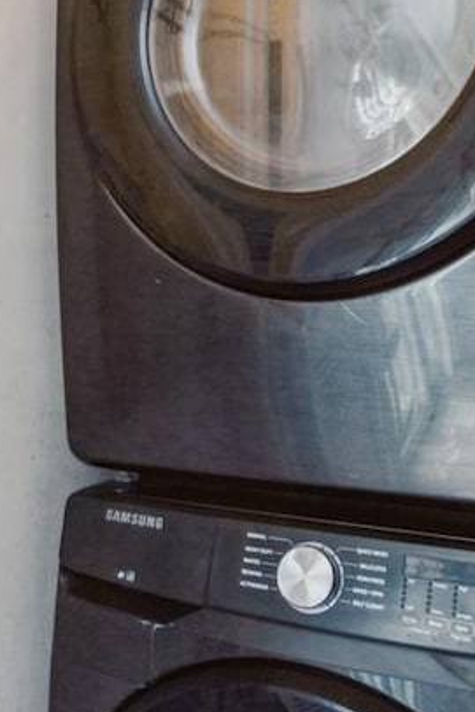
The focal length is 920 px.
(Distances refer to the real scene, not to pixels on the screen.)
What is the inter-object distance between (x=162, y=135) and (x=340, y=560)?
1.51 ft

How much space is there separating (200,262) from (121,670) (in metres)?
0.43

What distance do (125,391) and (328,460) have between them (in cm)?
24

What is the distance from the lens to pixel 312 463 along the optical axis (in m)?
0.94

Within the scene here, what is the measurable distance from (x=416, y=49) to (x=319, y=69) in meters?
0.10

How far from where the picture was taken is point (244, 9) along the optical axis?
975 millimetres

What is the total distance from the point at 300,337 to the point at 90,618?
379 mm

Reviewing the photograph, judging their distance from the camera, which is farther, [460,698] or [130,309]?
[130,309]

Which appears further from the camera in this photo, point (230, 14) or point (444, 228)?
point (230, 14)

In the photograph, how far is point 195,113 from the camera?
0.98 metres

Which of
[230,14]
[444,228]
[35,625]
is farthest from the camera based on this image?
[35,625]

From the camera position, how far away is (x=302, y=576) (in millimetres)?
903

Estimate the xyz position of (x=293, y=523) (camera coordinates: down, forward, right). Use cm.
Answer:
(16, 94, 5)

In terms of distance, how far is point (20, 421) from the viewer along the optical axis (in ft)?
3.89

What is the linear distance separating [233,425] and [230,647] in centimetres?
21

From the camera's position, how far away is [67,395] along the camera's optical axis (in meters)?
1.07

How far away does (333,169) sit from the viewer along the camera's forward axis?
36.4 inches

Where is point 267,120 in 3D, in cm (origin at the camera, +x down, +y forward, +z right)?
(-25, 97, 3)

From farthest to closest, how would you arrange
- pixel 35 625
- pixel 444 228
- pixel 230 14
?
pixel 35 625 > pixel 230 14 > pixel 444 228

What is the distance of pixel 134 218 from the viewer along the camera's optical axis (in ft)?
3.27

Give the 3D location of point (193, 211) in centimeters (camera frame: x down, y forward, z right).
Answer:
(-15, 94, -5)

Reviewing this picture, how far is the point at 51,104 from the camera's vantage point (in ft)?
3.97
